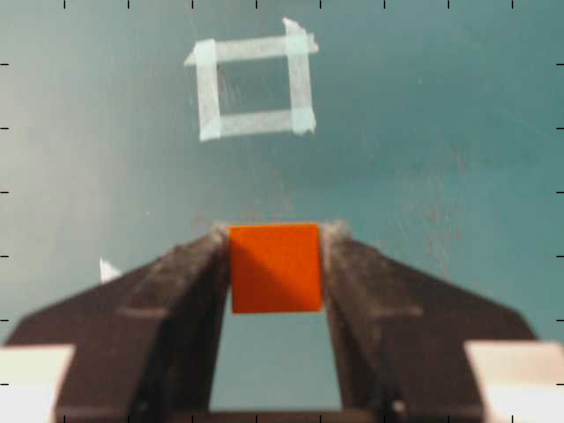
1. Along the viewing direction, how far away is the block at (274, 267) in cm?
15.4 centimeters.
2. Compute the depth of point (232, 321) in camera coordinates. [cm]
29.8 centimeters.
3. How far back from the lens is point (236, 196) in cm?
31.0 centimeters.
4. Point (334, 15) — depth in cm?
32.7 centimeters.
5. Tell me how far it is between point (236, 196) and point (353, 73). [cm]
9.5 centimeters.
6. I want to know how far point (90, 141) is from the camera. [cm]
32.0 centimeters.
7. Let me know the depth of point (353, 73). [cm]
32.0 centimeters.
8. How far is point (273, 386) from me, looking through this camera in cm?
29.1 centimeters.
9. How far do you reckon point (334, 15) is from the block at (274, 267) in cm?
21.9 centimeters.
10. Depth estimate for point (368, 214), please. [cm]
30.5 centimeters.
